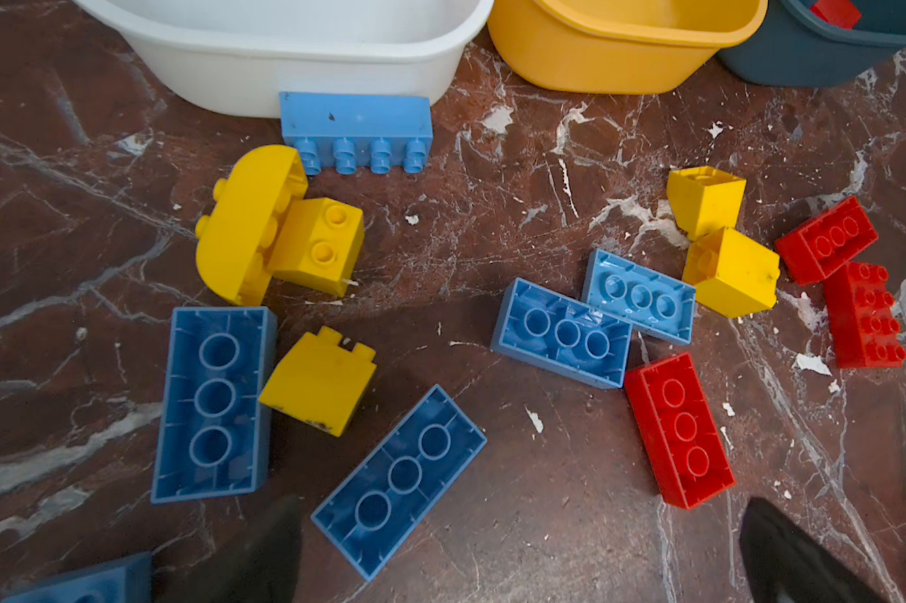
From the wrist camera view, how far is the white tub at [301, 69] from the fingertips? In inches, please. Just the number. 6.9
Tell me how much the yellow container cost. Can't tell from the photo.
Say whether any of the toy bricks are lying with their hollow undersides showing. Yes, several are.
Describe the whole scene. Blue, yellow and red toy bricks are scattered over a dark reddish-brown surface with pale, marble-like veins. White, yellow and dark blue containers stand along the top of the view, and the dark blue one has something red inside. Two dark, blurry shapes, probably the gripper's fingers, show at the bottom.
